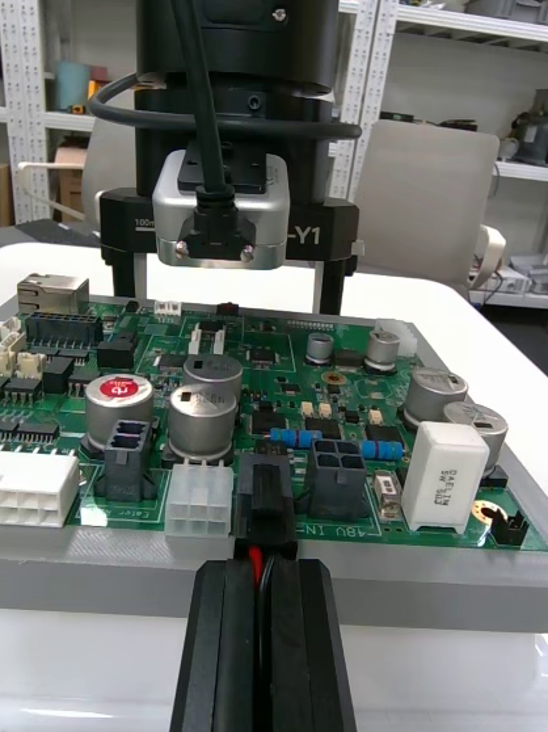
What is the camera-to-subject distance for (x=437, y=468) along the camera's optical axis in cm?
11.6

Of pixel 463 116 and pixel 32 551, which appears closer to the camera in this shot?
pixel 32 551

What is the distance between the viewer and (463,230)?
1.66 meters

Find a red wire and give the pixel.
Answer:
(254,556)

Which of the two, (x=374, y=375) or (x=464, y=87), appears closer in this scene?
(x=374, y=375)

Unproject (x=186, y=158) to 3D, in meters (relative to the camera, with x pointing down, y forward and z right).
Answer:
(-0.066, 0.161, -0.028)

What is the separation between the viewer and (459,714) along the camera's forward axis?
0.13m

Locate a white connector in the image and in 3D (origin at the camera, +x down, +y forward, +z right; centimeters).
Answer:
[202, 500], at (3.0, 11.5, -1.6)

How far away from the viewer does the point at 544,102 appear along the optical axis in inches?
97.72

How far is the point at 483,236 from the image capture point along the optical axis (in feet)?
5.29

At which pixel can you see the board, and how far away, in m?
(359, 378), 0.189 m

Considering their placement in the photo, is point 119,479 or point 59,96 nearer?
point 119,479

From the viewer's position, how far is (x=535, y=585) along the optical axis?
0.11 metres

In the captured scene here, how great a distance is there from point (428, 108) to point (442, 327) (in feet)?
7.88

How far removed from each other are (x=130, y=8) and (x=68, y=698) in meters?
2.86

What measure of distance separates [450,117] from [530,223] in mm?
758

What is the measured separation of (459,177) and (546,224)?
61.01 inches

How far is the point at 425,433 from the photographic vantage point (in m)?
0.12

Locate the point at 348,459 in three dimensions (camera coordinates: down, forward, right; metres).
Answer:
(0.023, 0.126, 0.018)

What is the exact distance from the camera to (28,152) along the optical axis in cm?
222.1

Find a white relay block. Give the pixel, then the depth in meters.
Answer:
(439, 472), 0.116 meters
